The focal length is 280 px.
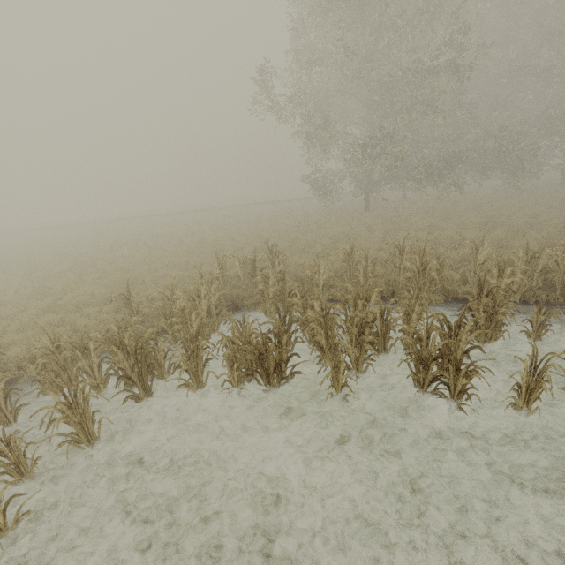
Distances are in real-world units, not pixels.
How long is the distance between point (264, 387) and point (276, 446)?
1.08 m

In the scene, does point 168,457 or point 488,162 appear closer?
point 168,457

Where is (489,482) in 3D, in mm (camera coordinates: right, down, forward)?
(2963, 2862, 4043)

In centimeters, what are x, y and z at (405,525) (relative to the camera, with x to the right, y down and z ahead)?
(163, 321, 373)

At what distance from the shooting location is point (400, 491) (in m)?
4.12

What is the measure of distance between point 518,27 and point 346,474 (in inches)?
1082

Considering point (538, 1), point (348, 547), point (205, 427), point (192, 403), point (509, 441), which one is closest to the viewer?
point (348, 547)

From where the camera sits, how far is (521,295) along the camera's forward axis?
25.8 feet

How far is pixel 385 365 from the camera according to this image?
21.0 feet

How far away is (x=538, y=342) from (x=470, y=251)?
2880 millimetres

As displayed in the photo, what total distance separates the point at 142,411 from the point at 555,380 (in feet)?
26.8

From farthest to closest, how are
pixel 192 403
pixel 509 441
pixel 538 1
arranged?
pixel 538 1 → pixel 192 403 → pixel 509 441

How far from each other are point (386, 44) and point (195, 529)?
2082 cm

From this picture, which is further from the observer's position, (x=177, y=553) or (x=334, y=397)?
(x=334, y=397)

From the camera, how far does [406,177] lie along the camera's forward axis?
62.9 ft

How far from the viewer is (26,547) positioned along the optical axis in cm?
385

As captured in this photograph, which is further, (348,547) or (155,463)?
(155,463)

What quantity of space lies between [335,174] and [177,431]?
23165mm

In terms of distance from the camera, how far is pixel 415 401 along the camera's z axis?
17.9 feet

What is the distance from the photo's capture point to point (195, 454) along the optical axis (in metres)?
4.96

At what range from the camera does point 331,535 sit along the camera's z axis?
147 inches

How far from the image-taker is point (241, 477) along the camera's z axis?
4.56m

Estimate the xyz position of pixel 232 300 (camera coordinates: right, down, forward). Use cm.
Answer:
(-171, 62, 971)
